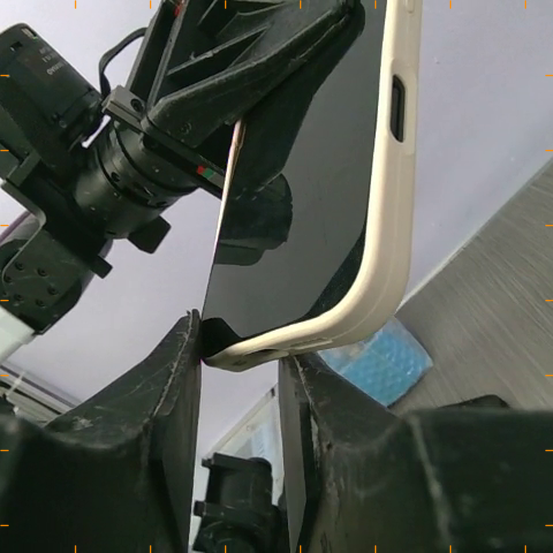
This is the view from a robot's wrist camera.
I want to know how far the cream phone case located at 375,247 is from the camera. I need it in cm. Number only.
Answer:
10
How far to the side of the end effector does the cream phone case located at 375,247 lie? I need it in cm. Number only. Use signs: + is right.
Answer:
3
